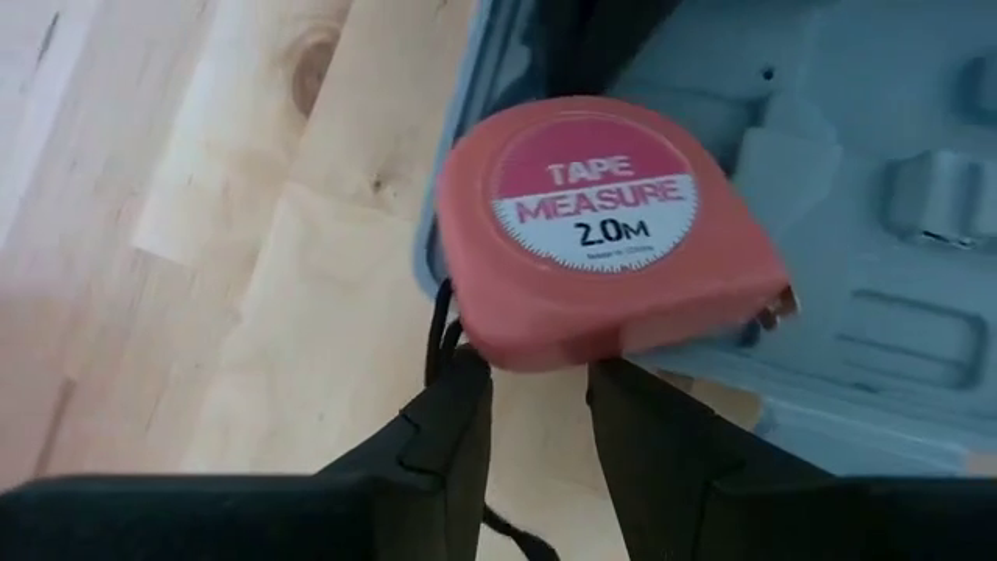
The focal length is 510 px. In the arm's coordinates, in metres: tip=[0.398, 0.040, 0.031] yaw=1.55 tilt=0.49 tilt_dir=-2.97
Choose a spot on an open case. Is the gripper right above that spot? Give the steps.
Open case: pixel (873, 234)
Where the gripper would land: (549, 372)
Gap right in the image: about 0.078 m
Gap up in the image: about 0.033 m
Image right, in the arm's axes = (cos(yaw), sin(yaw)) = (cos(1.55), sin(1.55)) = (0.021, 1.000)
Image up, in the arm's axes = (-sin(yaw), cos(yaw)) = (-1.000, 0.021)
Move = gap right * image right + gap up * image up = 0.078 * (0.021, 1.000) + 0.033 * (-1.000, 0.021) = (-0.031, 0.079) m
Goal = tip + move = (0.398, 0.040) + (-0.031, 0.079) = (0.367, 0.119) m
Distance to move = sqrt((-0.031)^2 + 0.079^2) = 0.085 m
Lined up (within 0.02 m)? 0.085 >= 0.02, so no
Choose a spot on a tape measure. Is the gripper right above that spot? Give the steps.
Tape measure: pixel (608, 234)
Where the gripper would land: (549, 372)
Gap right in the image: about 0.010 m
Gap up in the image: about 0.024 m
Image right, in the arm's axes = (cos(yaw), sin(yaw)) = (cos(1.55), sin(1.55)) = (0.021, 1.000)
Image up, in the arm's axes = (-sin(yaw), cos(yaw)) = (-1.000, 0.021)
Move = gap right * image right + gap up * image up = 0.010 * (0.021, 1.000) + 0.024 * (-1.000, 0.021) = (-0.024, 0.011) m
Goal = tip + move = (0.398, 0.040) + (-0.024, 0.011) = (0.374, 0.051) m
Distance to move = sqrt((-0.024)^2 + 0.011^2) = 0.026 m
Lined up (within 0.02 m)? 0.026 >= 0.02, so no
